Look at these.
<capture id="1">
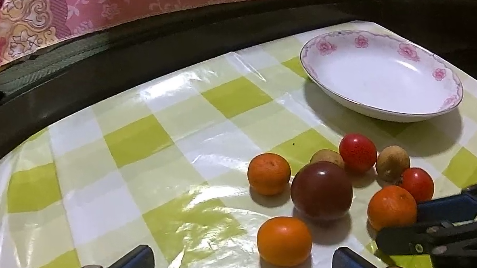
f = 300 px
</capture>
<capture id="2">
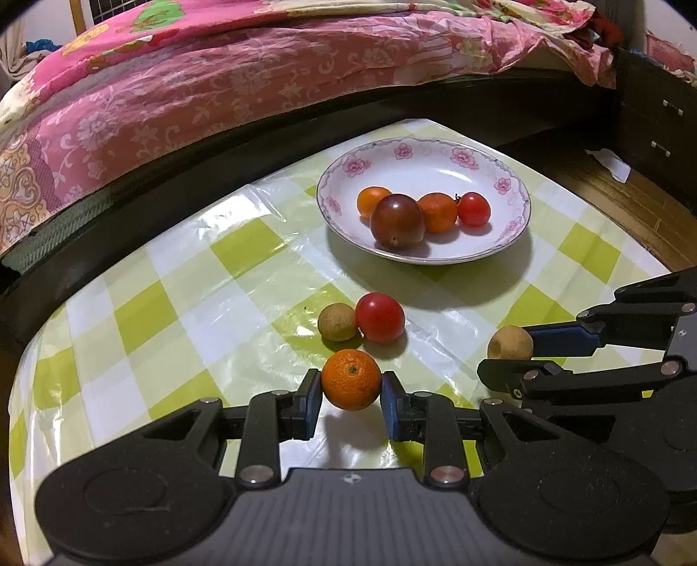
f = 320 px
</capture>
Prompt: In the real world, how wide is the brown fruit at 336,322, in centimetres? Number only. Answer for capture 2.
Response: 2.4

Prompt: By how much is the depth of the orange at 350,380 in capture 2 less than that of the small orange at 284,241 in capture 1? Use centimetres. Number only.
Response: 2.5

